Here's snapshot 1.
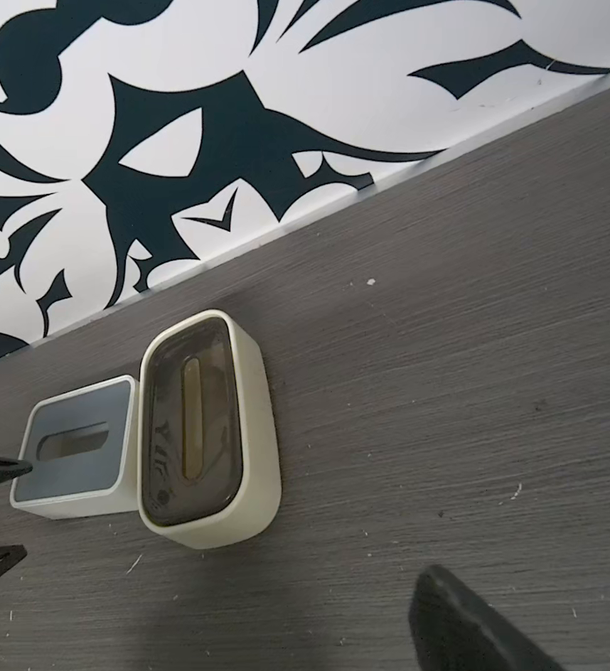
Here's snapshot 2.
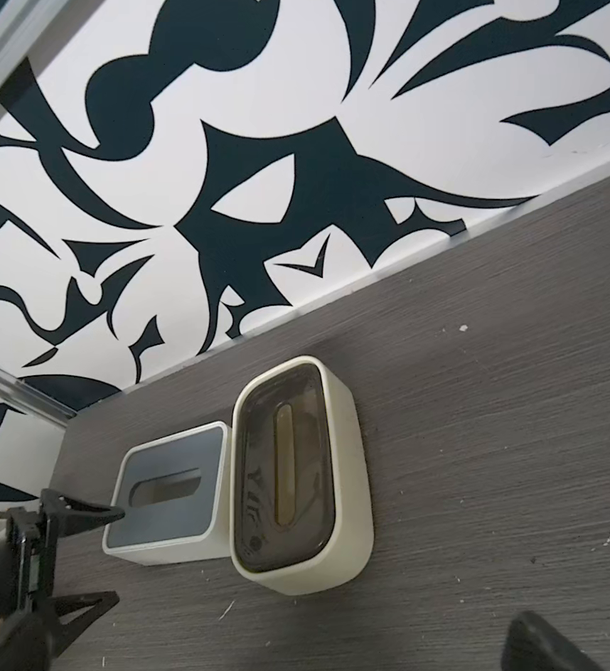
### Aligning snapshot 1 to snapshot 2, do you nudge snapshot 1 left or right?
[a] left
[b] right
b

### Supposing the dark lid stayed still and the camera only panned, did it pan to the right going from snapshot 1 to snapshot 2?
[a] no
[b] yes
a

